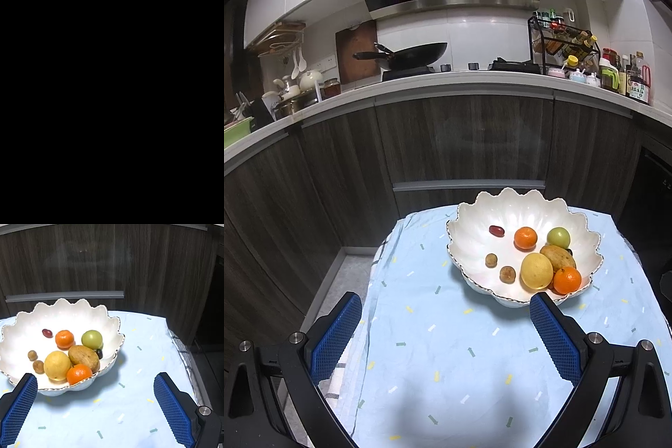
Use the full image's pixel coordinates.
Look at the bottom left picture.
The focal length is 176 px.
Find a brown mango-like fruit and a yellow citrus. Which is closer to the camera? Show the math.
Brown mango-like fruit: at (84, 357), depth: about 34.8 cm
Yellow citrus: at (57, 365), depth: about 31.6 cm
Compare the depths: 31.6 < 34.8
Answer: yellow citrus
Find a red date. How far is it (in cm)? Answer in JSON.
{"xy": [47, 333], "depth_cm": 44.3}
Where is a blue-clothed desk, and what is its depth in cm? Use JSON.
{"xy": [121, 444], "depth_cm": 23.6}
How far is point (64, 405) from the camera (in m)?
0.303
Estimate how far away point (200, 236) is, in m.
0.566
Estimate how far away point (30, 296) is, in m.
0.790
